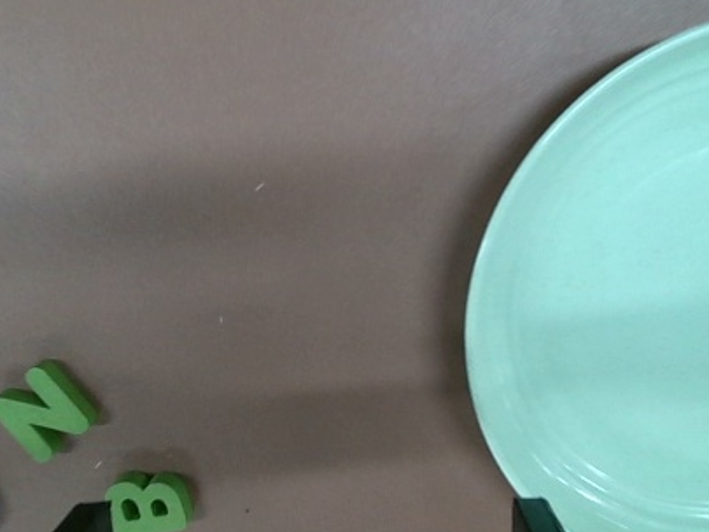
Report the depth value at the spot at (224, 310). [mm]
254 mm

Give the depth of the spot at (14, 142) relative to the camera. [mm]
245 mm

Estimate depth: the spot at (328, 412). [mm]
261 mm

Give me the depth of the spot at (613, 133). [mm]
225 mm

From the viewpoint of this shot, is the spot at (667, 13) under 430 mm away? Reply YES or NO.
YES

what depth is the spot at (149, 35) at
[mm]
234 mm

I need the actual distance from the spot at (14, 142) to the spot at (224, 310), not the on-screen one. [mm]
97 mm

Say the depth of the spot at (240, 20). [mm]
231 mm

